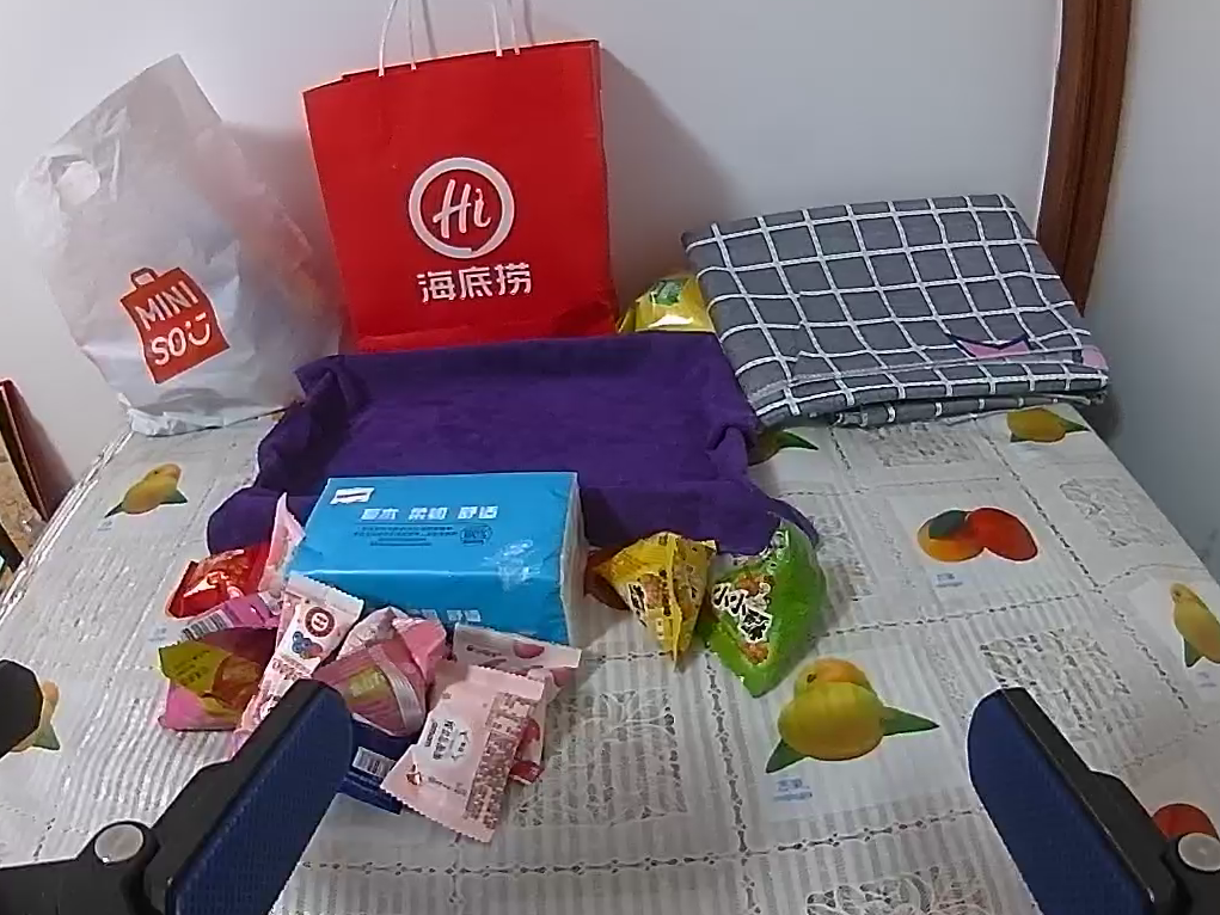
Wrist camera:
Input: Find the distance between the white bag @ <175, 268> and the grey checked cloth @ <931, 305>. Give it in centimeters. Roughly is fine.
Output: around 65 centimeters
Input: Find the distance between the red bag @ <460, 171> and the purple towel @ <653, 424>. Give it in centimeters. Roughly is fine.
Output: around 25 centimeters
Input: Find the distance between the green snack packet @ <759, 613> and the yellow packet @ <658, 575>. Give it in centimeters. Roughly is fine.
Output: around 5 centimeters
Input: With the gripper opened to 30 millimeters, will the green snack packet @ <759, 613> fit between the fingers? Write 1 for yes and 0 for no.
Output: 0
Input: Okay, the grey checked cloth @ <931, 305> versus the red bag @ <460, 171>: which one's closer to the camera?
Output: the red bag
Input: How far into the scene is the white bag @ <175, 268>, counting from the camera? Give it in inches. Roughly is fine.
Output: around 19 inches
